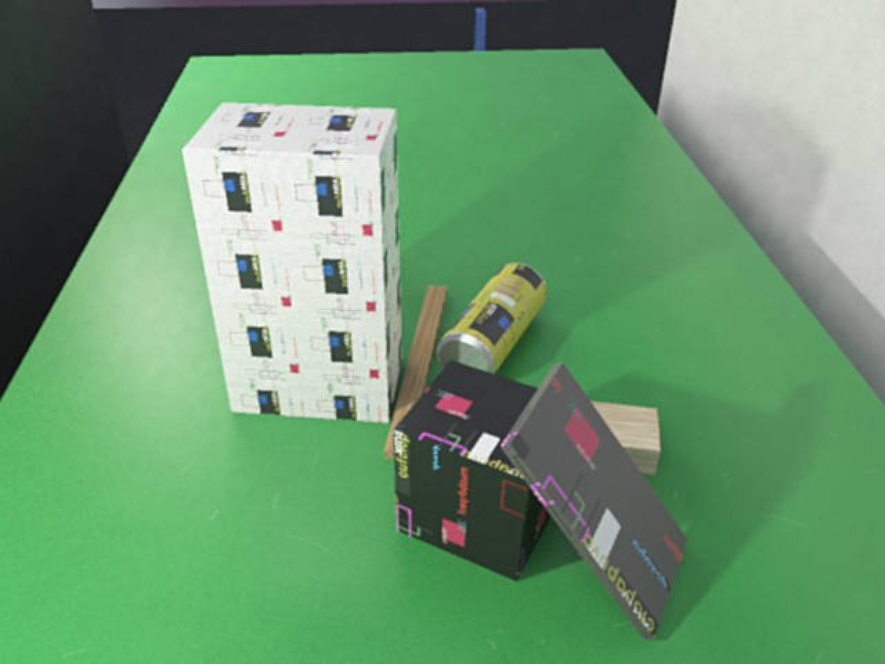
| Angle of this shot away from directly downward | 54 deg |
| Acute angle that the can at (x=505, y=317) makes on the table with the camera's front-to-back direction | 26 deg |
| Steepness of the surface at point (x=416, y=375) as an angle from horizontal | 1 deg |
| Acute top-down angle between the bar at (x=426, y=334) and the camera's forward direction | 7 deg |
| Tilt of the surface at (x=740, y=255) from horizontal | 0 deg |
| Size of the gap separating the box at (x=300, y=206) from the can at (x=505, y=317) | 3 cm |
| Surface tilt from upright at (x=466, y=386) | 90 deg |
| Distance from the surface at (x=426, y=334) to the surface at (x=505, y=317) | 8 cm |
